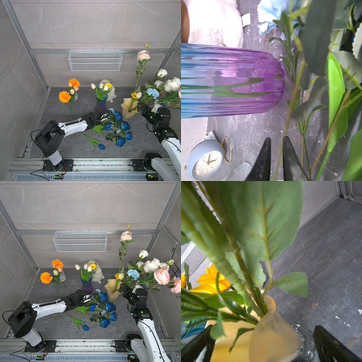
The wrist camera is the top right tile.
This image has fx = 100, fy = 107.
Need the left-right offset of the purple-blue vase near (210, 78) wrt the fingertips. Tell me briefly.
That's 71 millimetres to the left.
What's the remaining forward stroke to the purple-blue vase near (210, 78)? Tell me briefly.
Around 38 millimetres to go.
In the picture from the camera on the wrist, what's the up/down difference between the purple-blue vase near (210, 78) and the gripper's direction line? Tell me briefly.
Jog 46 millimetres up.
